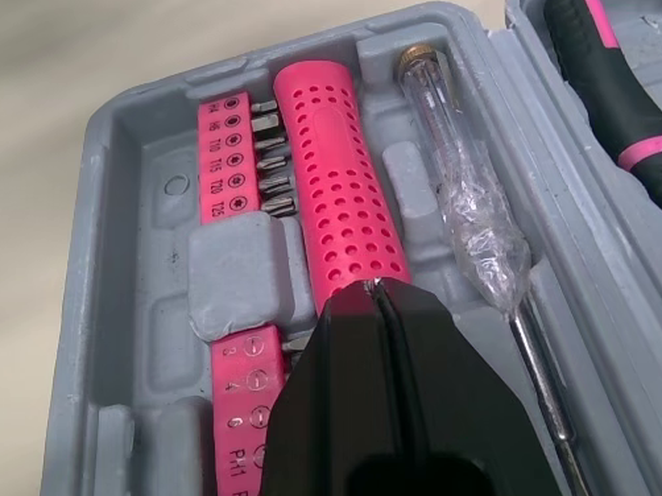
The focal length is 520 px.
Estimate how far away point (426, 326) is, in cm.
8.0
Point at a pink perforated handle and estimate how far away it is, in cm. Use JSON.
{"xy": [354, 246], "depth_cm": 11.4}
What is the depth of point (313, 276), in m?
0.116
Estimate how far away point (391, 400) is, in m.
0.064
